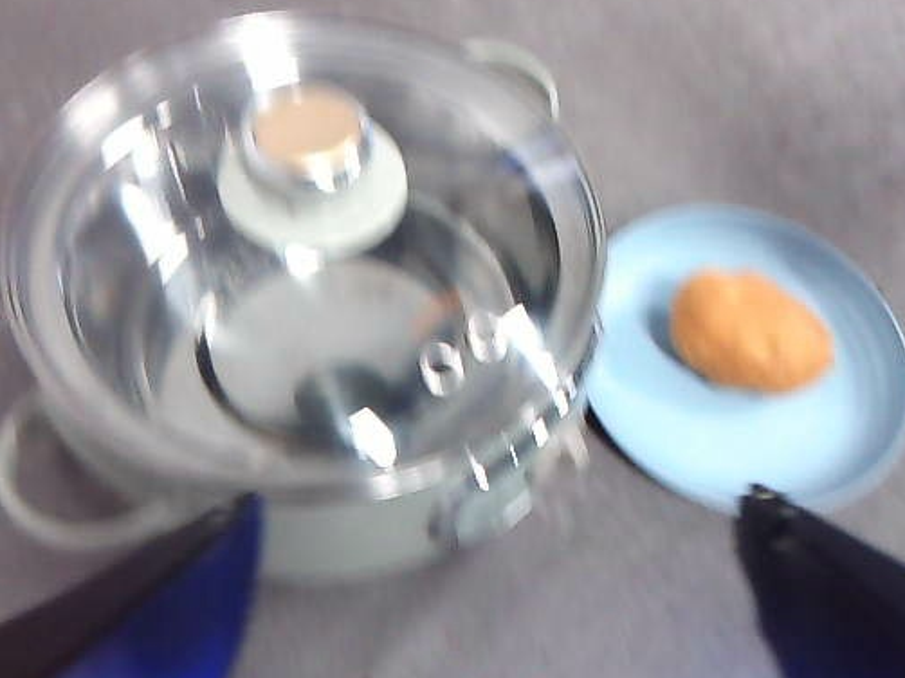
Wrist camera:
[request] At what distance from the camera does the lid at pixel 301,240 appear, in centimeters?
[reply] 30.7 centimeters
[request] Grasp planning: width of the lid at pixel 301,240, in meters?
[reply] 0.240 meters
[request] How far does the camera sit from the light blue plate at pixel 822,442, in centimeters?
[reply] 46.8 centimeters
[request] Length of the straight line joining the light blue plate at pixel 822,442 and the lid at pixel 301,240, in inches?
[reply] 12.5 inches
